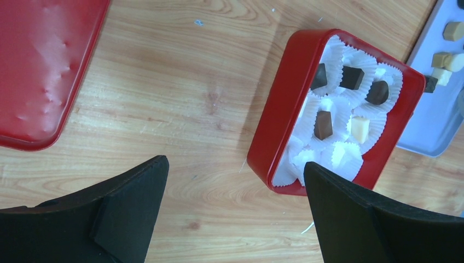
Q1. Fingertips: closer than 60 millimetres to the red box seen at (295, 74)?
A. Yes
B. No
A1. B

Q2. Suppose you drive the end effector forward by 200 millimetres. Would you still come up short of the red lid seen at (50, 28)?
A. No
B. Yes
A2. A

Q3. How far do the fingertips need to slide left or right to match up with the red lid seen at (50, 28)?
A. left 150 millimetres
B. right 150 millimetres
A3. A

